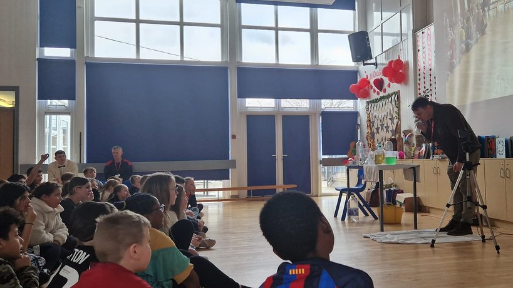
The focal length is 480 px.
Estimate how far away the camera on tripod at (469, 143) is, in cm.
455.9
